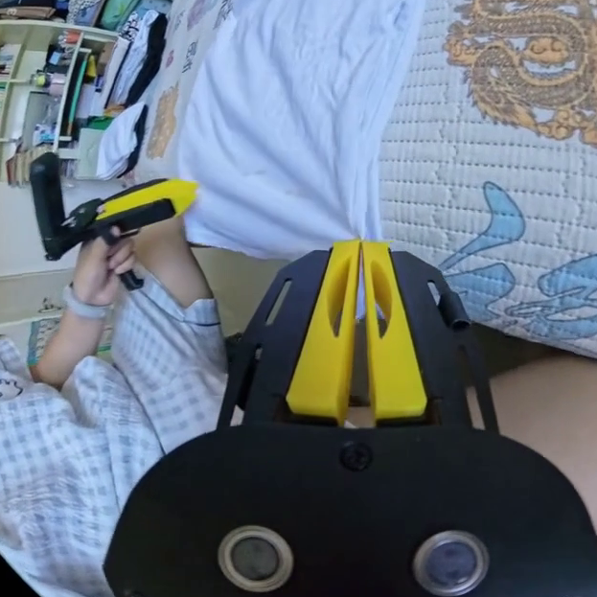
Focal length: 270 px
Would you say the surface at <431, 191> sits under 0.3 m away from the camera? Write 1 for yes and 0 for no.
1
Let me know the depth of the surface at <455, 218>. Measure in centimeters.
12.4 cm
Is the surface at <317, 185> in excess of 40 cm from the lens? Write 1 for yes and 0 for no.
0
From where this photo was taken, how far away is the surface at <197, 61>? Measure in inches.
12.5 in
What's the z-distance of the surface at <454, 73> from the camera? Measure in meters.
0.099 m
